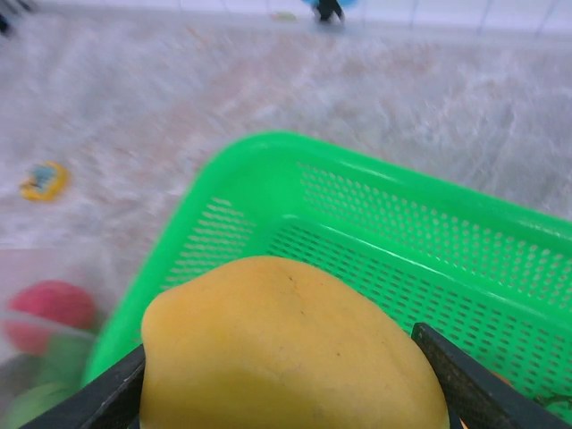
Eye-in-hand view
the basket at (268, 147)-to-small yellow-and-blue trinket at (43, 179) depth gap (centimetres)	15.1
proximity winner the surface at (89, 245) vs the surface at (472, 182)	surface at (472, 182)
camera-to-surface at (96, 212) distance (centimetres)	41.3
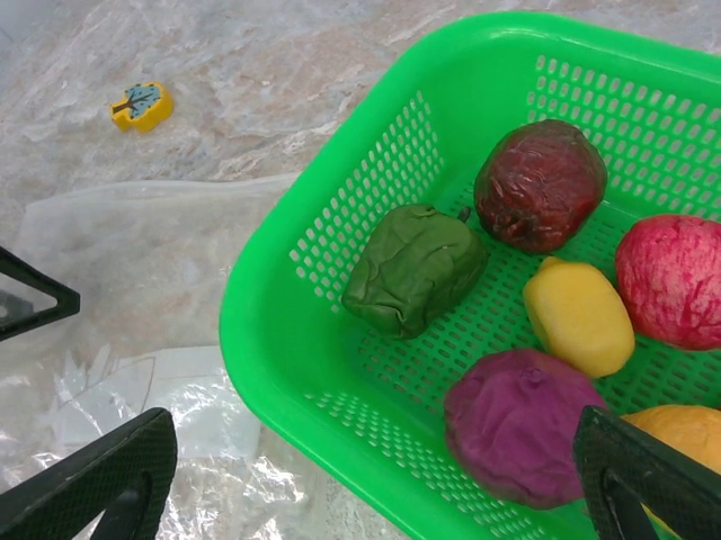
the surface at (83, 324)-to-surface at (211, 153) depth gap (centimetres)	5.0
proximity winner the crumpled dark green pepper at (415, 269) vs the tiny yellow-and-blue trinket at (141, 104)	crumpled dark green pepper
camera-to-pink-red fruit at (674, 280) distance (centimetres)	20.8
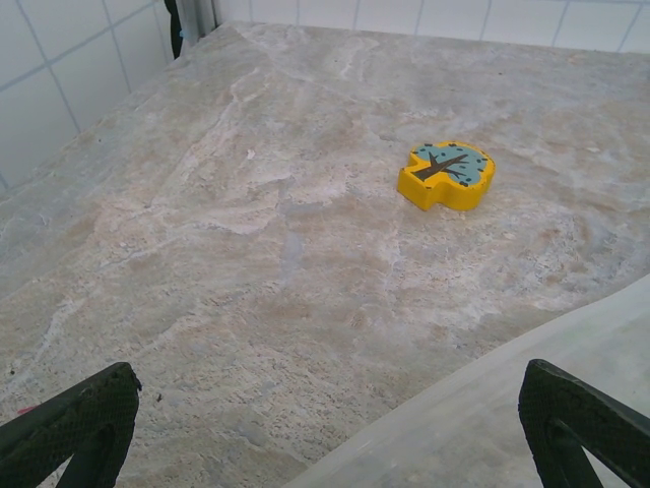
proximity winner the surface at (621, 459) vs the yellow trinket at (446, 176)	surface at (621, 459)
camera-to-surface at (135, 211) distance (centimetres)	21.9
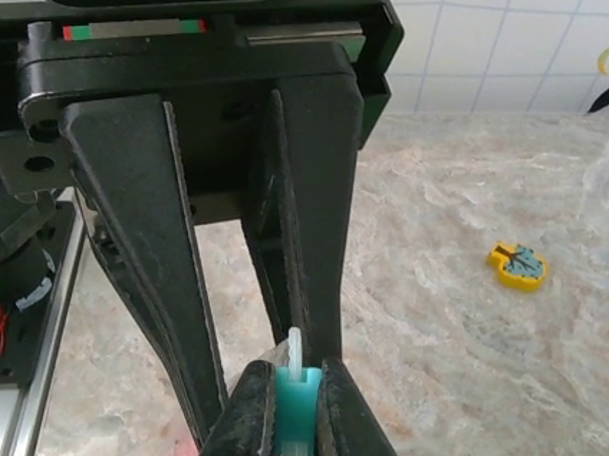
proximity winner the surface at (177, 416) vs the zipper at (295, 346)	zipper at (295, 346)
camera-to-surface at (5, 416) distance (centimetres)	43.5
